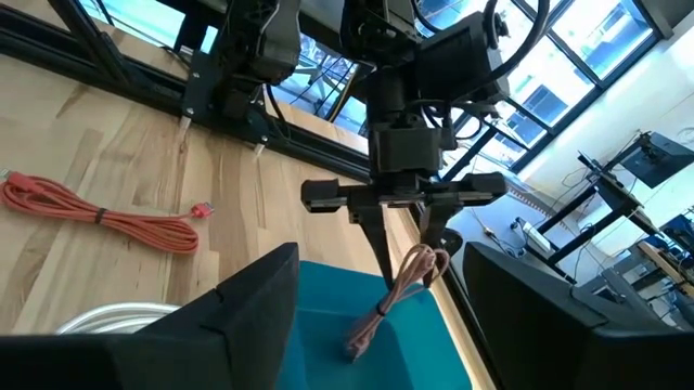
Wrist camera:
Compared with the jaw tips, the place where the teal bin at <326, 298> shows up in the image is lower.
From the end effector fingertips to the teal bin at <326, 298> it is 11 inches.
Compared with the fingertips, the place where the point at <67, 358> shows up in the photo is lower.
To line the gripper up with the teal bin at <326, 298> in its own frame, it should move 2 inches to the left and 7 inches down.
